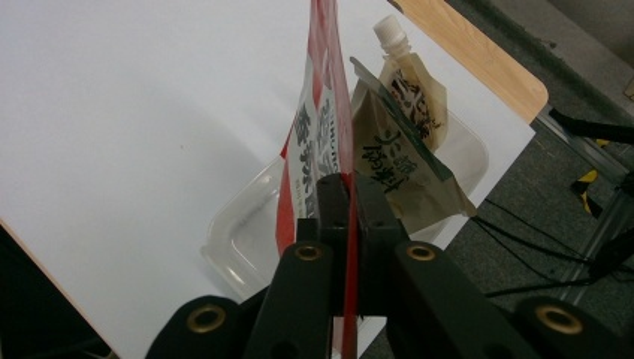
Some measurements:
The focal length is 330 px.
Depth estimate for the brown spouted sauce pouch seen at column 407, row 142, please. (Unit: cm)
24.5 cm or so.
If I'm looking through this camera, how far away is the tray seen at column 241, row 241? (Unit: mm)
I'd say 327 mm.
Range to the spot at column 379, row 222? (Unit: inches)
It's about 3.2 in away.
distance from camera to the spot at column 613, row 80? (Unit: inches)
Close to 48.8 in.
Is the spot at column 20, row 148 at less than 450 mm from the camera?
Yes
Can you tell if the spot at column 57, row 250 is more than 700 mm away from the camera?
No
